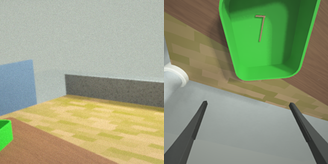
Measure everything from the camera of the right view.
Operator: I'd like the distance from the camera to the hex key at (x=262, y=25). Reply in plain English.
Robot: The camera is 0.197 m from the hex key at (x=262, y=25).
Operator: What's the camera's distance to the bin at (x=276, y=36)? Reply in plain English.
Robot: Depth: 0.214 m.
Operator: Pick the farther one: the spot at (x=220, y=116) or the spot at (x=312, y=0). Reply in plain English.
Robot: The spot at (x=220, y=116) lies farther out.
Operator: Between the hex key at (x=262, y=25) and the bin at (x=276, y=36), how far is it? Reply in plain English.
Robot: My estimate is 0.041 m.
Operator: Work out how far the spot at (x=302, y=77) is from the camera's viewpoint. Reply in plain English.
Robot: I'd say 0.293 m.
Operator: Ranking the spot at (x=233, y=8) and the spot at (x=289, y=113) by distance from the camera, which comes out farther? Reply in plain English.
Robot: The spot at (x=289, y=113) is farther.
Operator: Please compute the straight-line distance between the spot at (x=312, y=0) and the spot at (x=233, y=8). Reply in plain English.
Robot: Just about 0.133 m.
